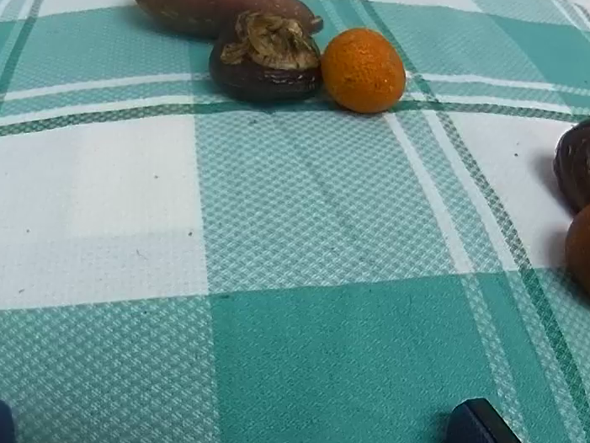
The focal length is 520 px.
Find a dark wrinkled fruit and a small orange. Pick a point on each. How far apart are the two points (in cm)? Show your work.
Dark wrinkled fruit: pixel (264, 57), depth ≈ 17.1 cm
Small orange: pixel (362, 69), depth ≈ 16.8 cm
Gap in the image plane ≈ 3.4 cm
Depth gap = 17.1 - 16.8 = 0.3 cm
Distance = √(gap in the image plane² + depth gap²) = √(3.4² + 0.3²) = 3.4 cm
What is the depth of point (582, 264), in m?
0.13
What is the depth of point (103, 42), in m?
0.21
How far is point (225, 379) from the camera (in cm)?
11.8
